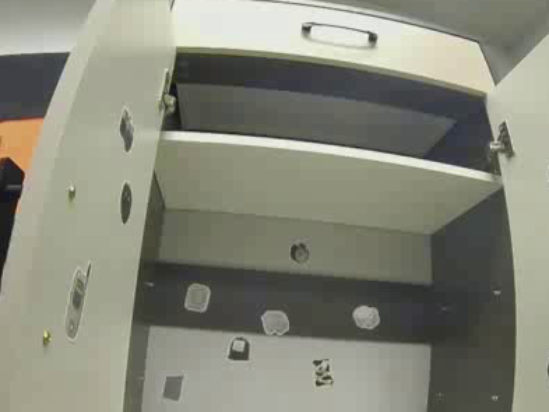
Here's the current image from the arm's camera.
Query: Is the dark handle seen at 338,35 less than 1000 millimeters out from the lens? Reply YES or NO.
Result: YES
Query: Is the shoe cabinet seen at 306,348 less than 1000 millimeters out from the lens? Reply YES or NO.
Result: YES
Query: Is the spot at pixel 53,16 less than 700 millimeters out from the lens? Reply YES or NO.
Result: NO
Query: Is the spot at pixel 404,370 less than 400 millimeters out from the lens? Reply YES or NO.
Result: NO
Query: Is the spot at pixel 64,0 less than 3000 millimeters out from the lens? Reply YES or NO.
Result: YES
